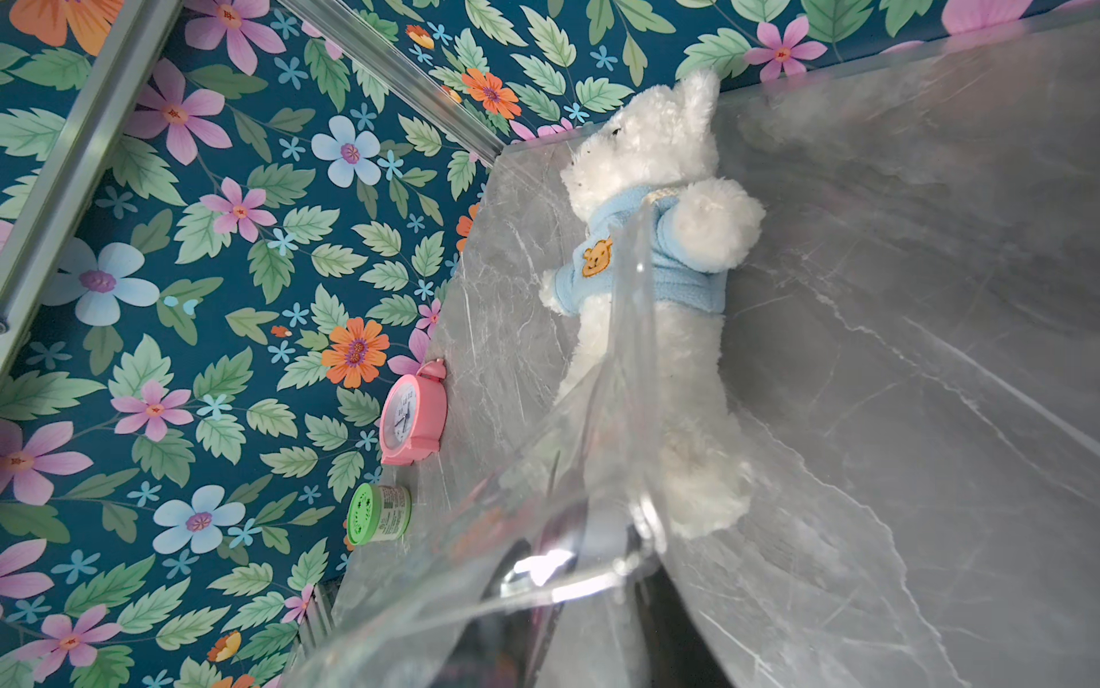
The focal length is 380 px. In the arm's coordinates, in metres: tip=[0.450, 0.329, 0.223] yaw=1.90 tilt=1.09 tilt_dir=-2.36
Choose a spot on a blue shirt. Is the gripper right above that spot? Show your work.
Blue shirt: pixel (685, 285)
Where the gripper would land: (787, 548)
Error right in the image ≈ -0.007 m
Error up in the image ≈ 0.137 m
Image right, in the arm's axes = (cos(yaw), sin(yaw)) = (cos(1.90), sin(1.90)) = (-0.323, 0.946)
Image up, in the arm's axes = (-sin(yaw), cos(yaw)) = (-0.946, -0.323)
Move = error right × image right + error up × image up = -0.007 × (-0.323, 0.946) + 0.137 × (-0.946, -0.323) = (-0.127, -0.051) m
New position = tip + move = (0.450, 0.329) + (-0.127, -0.051) = (0.323, 0.278) m
Length of the move = √((-0.127)² + (-0.051)²) = 0.137 m
Lined up (within 0.02 m)? 0.137 ≥ 0.02, so no
